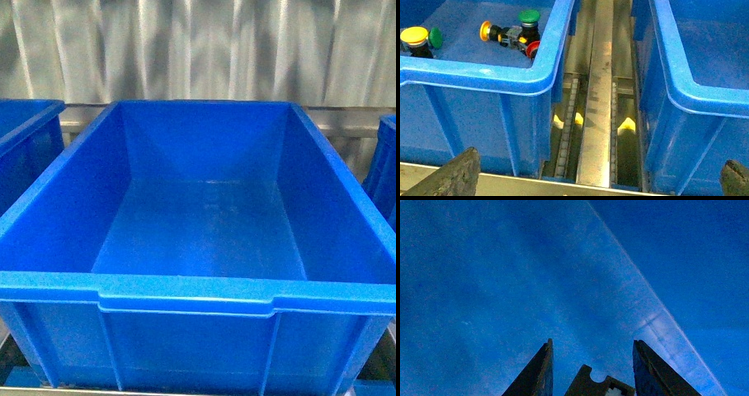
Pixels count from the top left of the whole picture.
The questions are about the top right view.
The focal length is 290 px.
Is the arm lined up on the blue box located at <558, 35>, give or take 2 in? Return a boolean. True
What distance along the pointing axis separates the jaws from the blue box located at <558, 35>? 189 mm.
